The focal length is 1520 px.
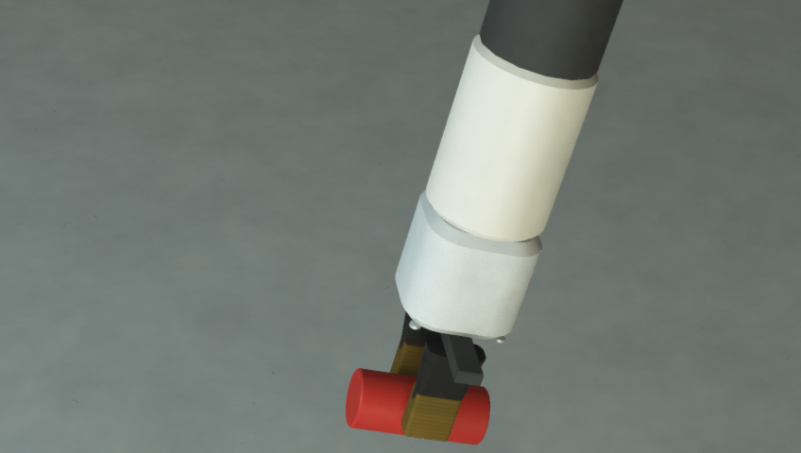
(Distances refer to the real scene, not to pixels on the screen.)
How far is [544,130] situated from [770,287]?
0.618 meters

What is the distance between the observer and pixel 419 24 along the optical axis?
4.939 ft

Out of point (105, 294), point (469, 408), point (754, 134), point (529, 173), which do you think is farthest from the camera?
point (754, 134)

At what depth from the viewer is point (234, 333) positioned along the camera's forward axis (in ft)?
3.521

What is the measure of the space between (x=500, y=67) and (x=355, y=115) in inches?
30.61

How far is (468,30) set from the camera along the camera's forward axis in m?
1.497

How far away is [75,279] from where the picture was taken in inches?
44.08

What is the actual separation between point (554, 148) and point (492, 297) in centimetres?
6.9

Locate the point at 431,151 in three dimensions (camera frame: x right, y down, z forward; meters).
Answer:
(0.026, -0.064, 1.297)

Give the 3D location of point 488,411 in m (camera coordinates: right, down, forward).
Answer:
(0.038, 0.081, 0.662)

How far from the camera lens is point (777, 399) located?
3.400 ft

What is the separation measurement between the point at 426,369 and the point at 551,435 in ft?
1.273

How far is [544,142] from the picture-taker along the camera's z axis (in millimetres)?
582

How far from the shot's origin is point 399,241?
1.180 meters

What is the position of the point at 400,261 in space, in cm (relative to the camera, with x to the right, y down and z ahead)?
(0.0, 1.5, 63.9)

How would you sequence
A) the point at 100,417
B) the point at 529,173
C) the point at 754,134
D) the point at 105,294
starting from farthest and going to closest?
the point at 754,134 → the point at 105,294 → the point at 100,417 → the point at 529,173

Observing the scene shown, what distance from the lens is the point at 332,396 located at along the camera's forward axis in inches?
40.14

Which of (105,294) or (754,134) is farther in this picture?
(754,134)

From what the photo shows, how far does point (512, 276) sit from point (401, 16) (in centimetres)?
93.8

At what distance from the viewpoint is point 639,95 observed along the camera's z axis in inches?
55.02

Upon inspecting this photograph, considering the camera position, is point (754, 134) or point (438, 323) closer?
point (438, 323)

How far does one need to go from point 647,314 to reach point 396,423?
19.47 inches

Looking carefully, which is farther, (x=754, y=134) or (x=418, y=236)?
(x=754, y=134)
